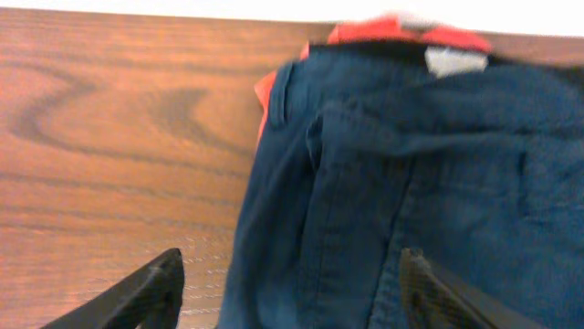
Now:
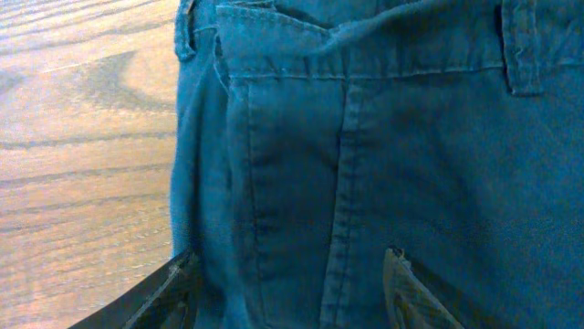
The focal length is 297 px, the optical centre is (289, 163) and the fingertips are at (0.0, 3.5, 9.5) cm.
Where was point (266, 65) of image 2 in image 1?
[357, 157]
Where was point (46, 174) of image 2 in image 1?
[101, 182]
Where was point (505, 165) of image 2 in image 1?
[514, 271]
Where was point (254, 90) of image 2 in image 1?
[343, 175]
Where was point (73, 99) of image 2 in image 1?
[141, 119]
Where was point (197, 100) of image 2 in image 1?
[286, 167]
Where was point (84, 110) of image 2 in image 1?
[150, 132]
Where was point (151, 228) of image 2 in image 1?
[196, 256]
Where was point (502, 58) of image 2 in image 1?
[519, 190]
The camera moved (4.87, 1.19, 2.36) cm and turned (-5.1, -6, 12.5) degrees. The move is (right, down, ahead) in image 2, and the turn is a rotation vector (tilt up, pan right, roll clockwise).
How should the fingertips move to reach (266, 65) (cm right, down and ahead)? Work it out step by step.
Match in image 1: (357, 157)
Lens distortion: small
Without the rotation = (357, 157) rotated by (5.1, 6, -12.5) degrees = (385, 111)
Disparity in x = 385 - 266 = 119 px
Pixels from centre = 385 - 289 = 96 px
Depth = (focal length × move right - pixels from centre × move ahead) / disparity = (297 × 4.87 - 96 × 2.36) / 119 = (1446.39 - 226.56) / 119 = 1219.83 / 119 = 10.3 cm
Right of the camera = (x - centre x) × depth / focal length = (266 - 289) × 10.3 / 297 = -0.8 cm
Down from the camera = (y - centre y) × depth / focal length = (65 - 163) × 10.3 / 297 = -3.4 cm
From the fingertips = (right, down, depth) - fingertips = (-0.8, -3.4, 10.3) - (0.0, 3.5, 9.5) = (-0.8, -6.9, 0.8) cm
If I closed now, would that point be between the fingertips? no
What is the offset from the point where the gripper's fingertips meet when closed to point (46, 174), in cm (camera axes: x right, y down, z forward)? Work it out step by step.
Match in image 1: (101, 182)
Lens distortion: small
Without the rotation = (101, 182) rotated by (5.1, 6, -12.5) degrees = (148, 190)
Disparity in x = 148 - 46 = 102 px
Pixels from centre = 148 - 289 = -141 px
Depth = (focal length × move right - pixels from centre × move ahead) / disparity = (297 × 4.87 - (-141) × 2.36) / 102 = (1446.39 - (-332.76)) / 102 = 1779.15 / 102 = 17.4 cm
Right of the camera ≈ -14.4 cm
Down from the camera ≈ 0.6 cm
From the fingertips = (right, down, depth) - fingertips = (-14.4, 0.6, 17.4) - (0.0, 3.5, 9.5) = (-14.4, -2.9, 7.9) cm
If I closed now, would that point be between the fingertips? no
